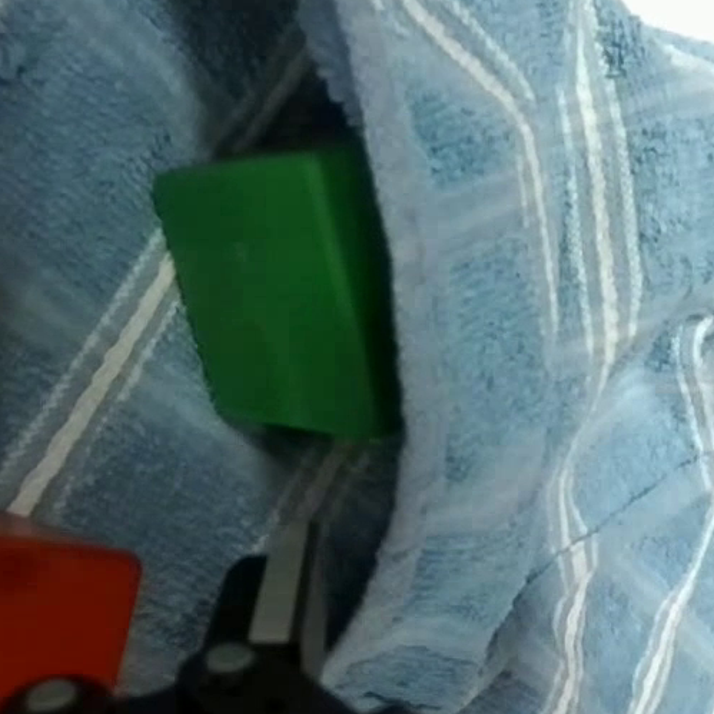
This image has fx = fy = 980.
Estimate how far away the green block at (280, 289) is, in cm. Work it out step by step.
Actual size ≈ 5.0 cm
Opposite edges: (258, 156), (303, 428)
Size in pixels = sqrt((303 - 258)^2 + (428 - 156)^2) = 276 px
Distance = focal length * actual size / size in pixels = 980 * 5.0 / 276 = 17.8 cm
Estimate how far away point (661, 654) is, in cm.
33.9
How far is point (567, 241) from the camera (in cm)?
19.9
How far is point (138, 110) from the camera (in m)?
0.183
